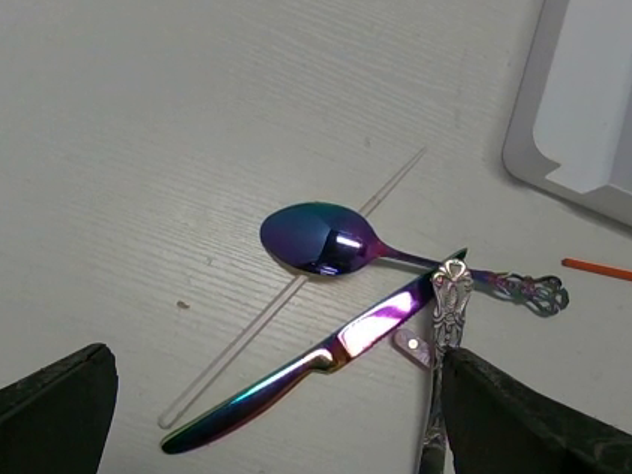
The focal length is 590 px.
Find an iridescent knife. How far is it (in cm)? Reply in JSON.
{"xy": [354, 340], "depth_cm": 34.9}
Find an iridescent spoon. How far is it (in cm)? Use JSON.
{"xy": [319, 238], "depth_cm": 34.2}
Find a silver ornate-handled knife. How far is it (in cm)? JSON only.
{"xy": [453, 283], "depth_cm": 35.2}
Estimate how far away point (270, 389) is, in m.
0.34
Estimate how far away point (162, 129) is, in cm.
34.6
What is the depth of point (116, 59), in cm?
34.6
